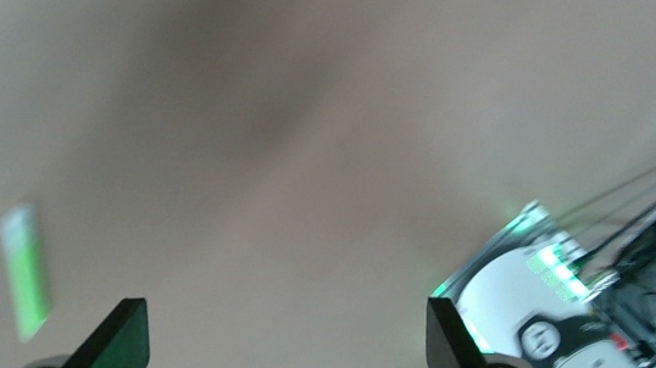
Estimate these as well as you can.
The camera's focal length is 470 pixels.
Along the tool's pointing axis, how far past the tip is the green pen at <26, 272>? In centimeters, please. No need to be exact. Roughly 23 centimeters
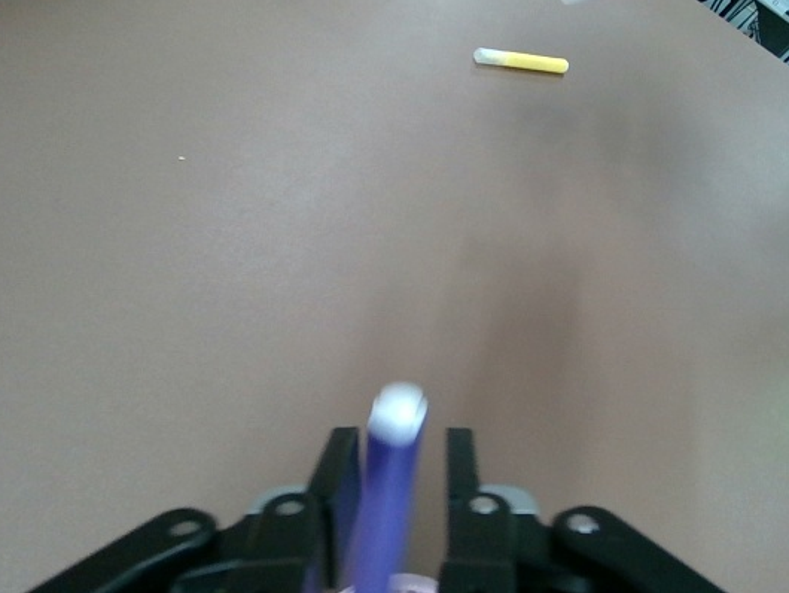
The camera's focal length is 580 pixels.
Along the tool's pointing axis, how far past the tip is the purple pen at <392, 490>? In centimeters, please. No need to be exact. Roughly 1 centimeter
